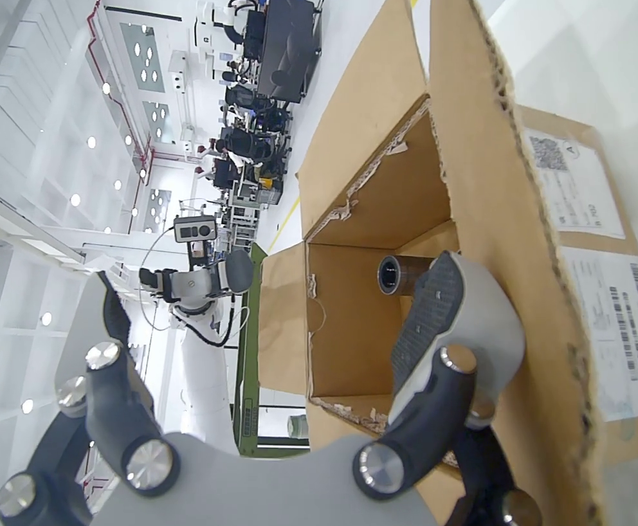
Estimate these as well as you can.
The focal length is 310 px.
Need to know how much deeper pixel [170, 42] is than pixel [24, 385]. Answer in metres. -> 1.38 m.
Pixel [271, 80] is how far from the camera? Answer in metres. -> 3.76 m.
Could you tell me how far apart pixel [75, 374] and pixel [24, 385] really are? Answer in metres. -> 6.62 m.
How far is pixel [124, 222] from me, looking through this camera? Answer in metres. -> 6.78 m.
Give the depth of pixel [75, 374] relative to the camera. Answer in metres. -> 0.07 m.
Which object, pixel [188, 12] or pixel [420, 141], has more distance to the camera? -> Pixel [188, 12].
